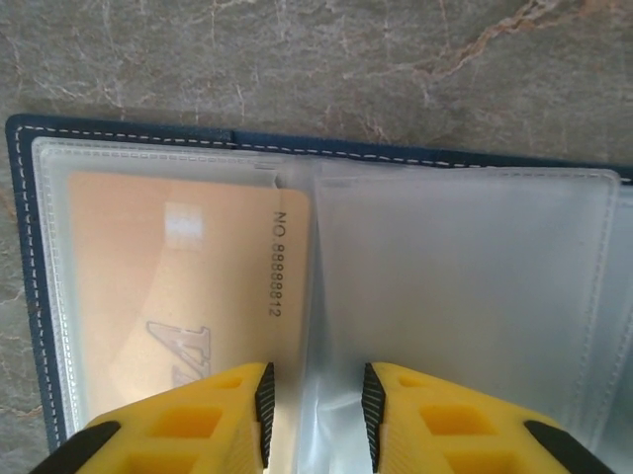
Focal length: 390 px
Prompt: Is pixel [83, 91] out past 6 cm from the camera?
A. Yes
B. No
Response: A

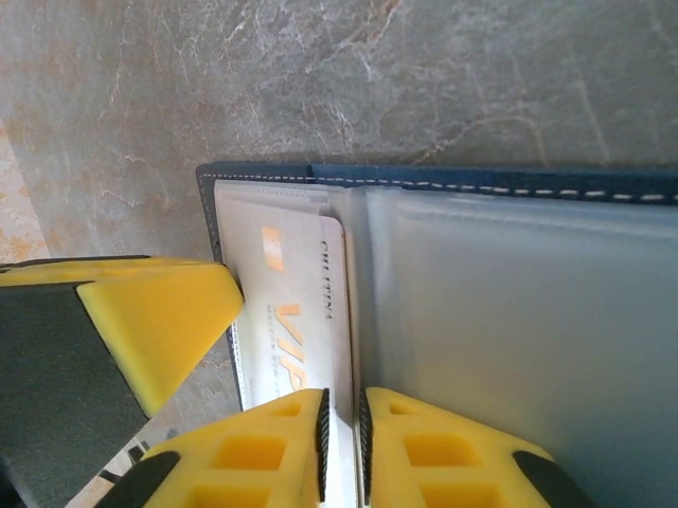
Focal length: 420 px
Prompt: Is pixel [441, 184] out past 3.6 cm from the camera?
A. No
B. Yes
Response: B

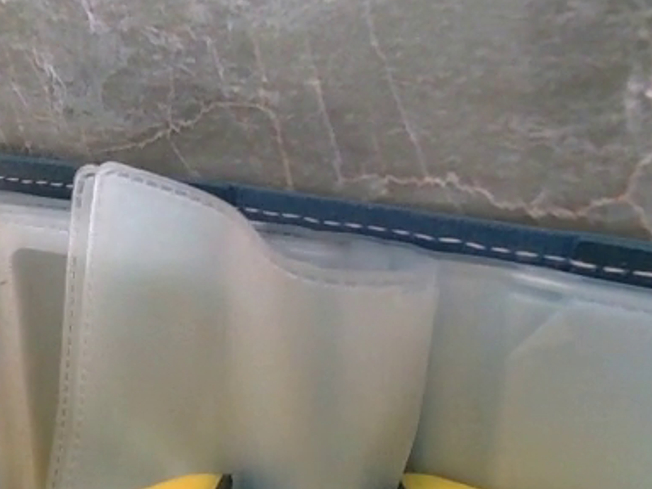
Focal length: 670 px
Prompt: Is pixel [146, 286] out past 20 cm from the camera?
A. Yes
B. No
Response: B

